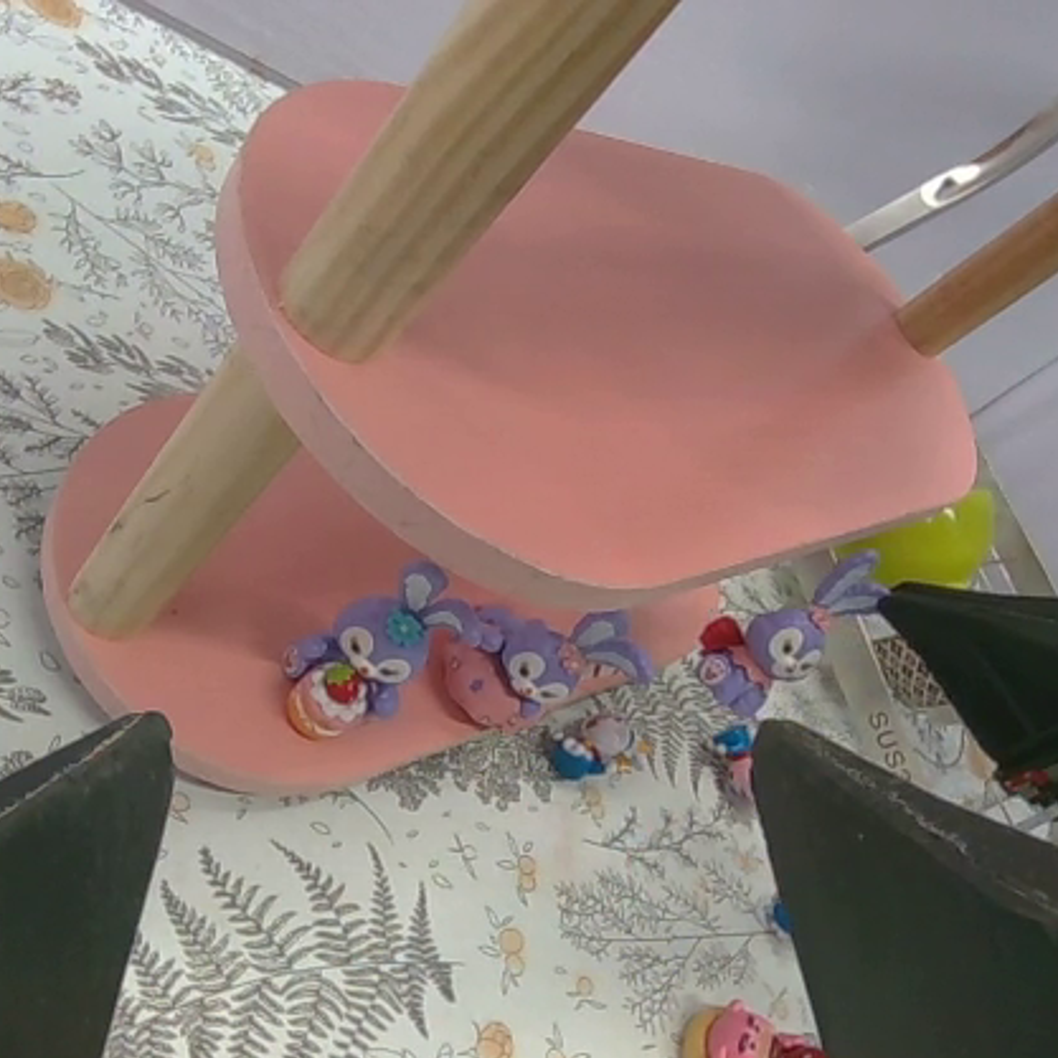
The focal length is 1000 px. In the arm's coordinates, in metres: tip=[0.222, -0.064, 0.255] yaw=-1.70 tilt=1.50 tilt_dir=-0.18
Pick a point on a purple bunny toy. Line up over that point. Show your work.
Purple bunny toy: at (544, 666)
Where the gripper would land: (18, 1023)
Gap right in the image ≈ 0.146 m
Gap up in the image ≈ 0.142 m
Image right, in the arm's axes = (cos(yaw), sin(yaw)) = (cos(-1.70), sin(-1.70)) = (-0.129, -0.992)
Image up, in the arm's axes = (-sin(yaw), cos(yaw)) = (0.992, -0.129)
Move = gap right × image right + gap up × image up = 0.146 × (-0.129, -0.992) + 0.142 × (0.992, -0.129) = (0.122, -0.163) m
New position = tip + move = (0.222, -0.064) + (0.122, -0.163) = (0.344, -0.227) m
Length of the move = √(0.122² + (-0.163)²) = 0.204 m
Lined up to begin with (within 0.02 m)? 0.204 ≥ 0.02, so no
